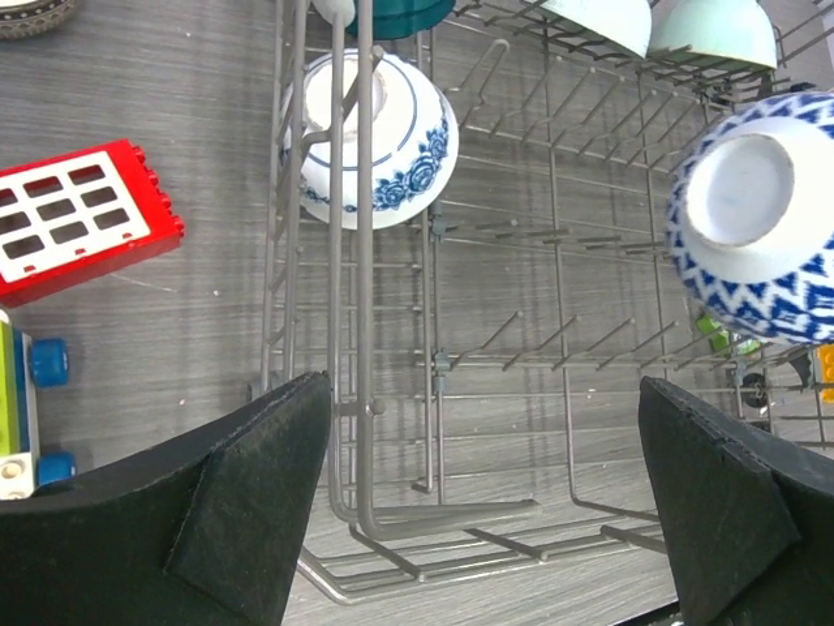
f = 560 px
1. from the fingertips, is the bowl at pixel (x=798, y=257) under 8 cm away
no
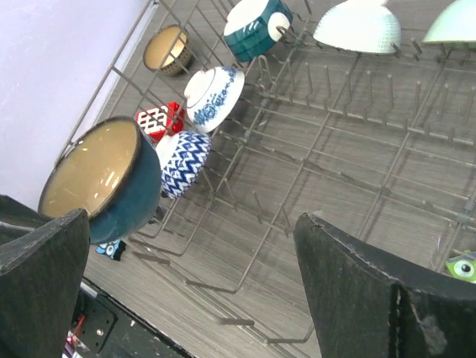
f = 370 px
2. from the fingertips, is the owl toy at pixel (x=468, y=269) under 90 cm away
yes
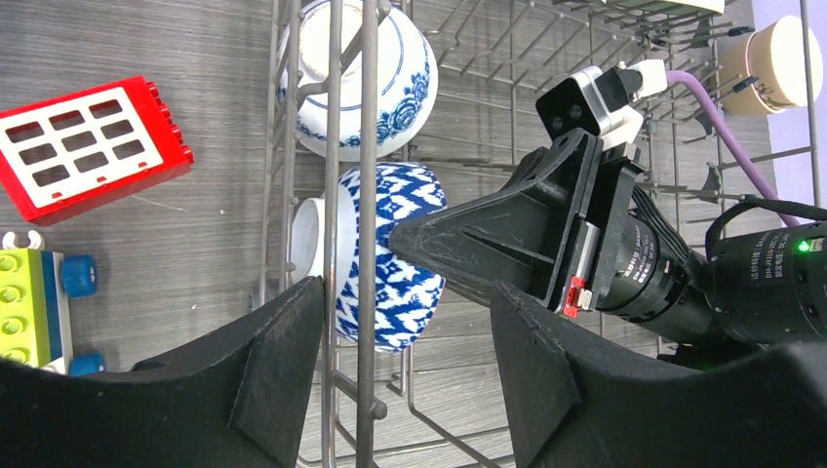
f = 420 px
3. from the fingertips, is the bowl at pixel (x=409, y=80) under 8 cm away
no
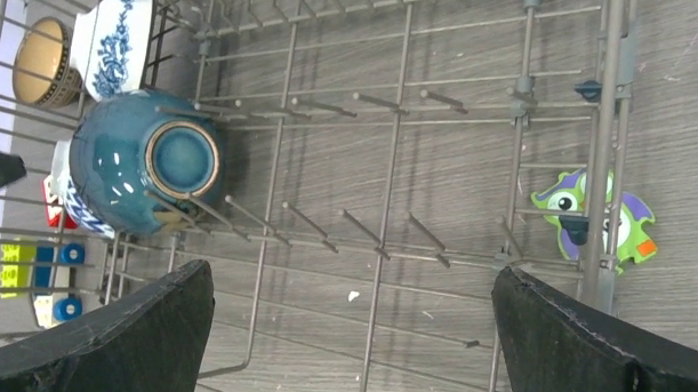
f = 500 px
4. from the fingertips, is the owl toy under 13 cm away
no
